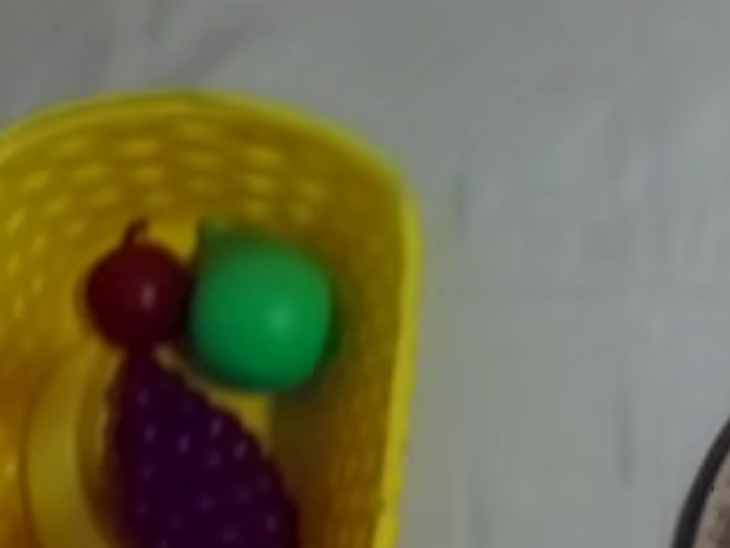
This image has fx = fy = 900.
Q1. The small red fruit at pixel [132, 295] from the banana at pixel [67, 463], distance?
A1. roughly 83 mm

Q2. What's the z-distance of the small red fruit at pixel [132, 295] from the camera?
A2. roughly 387 mm

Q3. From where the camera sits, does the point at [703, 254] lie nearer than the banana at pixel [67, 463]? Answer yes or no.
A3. no

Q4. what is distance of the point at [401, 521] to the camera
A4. roughly 423 mm

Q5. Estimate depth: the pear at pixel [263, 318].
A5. roughly 377 mm

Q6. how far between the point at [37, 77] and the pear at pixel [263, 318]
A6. roughly 208 mm

